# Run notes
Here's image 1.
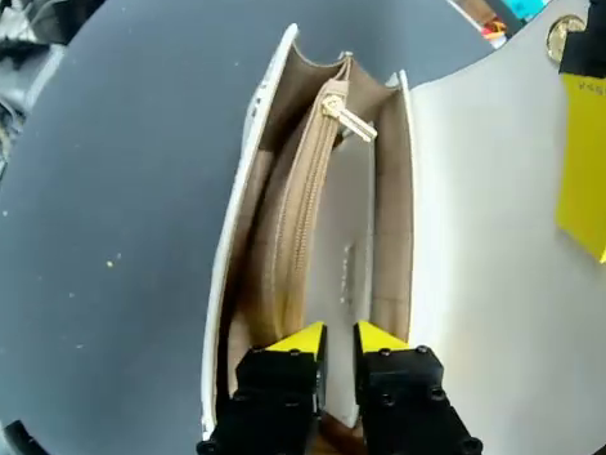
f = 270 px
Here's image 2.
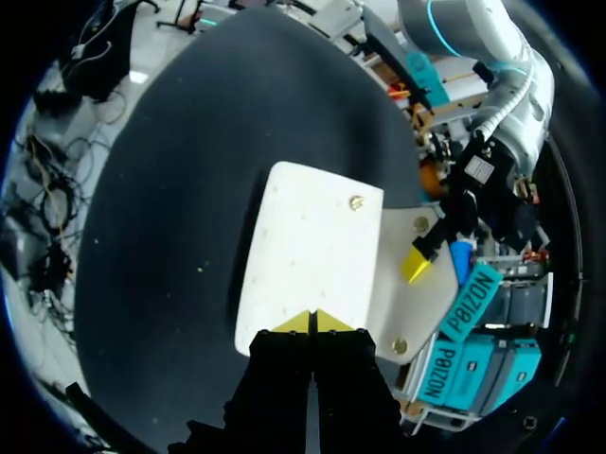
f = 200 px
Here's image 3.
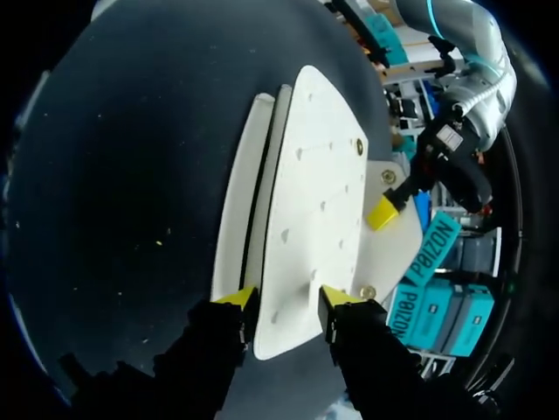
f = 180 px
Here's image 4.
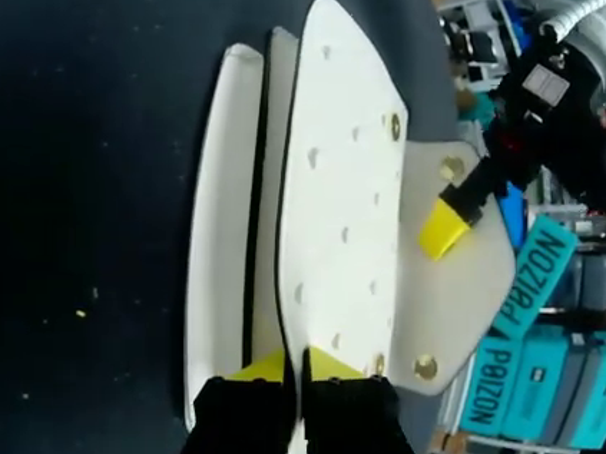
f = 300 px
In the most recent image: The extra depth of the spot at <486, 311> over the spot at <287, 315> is 7.7 cm.
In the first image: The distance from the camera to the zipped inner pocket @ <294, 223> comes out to 9.8 cm.
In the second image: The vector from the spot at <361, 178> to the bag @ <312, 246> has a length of 23.7 cm.
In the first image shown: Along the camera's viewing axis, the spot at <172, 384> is 16.8 cm out.
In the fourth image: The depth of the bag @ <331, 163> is 12.0 cm.
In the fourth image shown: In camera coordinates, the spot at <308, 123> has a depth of 10.6 cm.
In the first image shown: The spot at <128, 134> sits 17.4 cm from the camera.
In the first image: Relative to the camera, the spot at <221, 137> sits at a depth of 20.1 cm.
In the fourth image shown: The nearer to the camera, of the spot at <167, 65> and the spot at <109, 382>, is the spot at <109, 382>.
